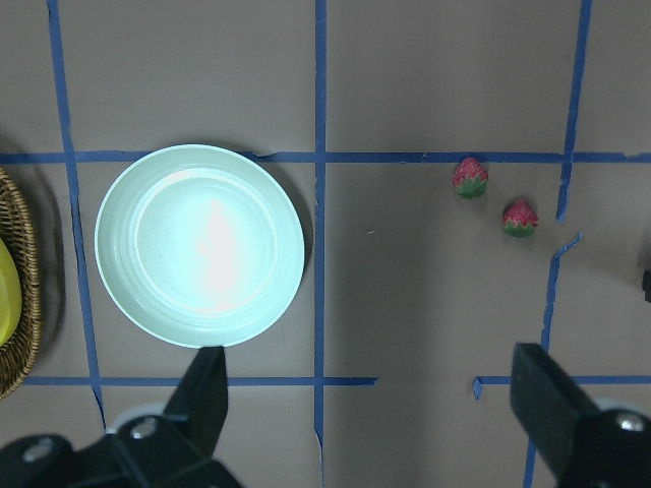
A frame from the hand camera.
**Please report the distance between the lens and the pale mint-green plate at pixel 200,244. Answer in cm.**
About 46.1 centimetres.

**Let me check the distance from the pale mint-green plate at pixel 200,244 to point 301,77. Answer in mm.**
About 184 millimetres.

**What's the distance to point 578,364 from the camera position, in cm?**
About 50.5 centimetres.

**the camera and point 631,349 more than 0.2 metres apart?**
Yes.

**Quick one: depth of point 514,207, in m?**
About 0.451 metres.

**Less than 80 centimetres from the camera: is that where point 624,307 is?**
Yes.

